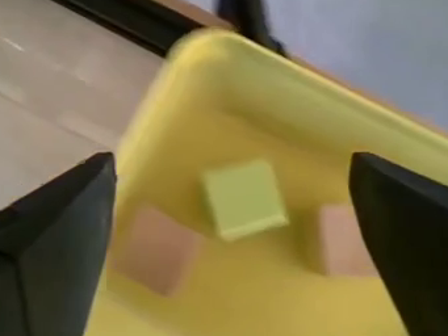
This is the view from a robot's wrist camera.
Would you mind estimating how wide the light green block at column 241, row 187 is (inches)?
1.2 in
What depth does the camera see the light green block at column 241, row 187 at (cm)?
18.4 cm
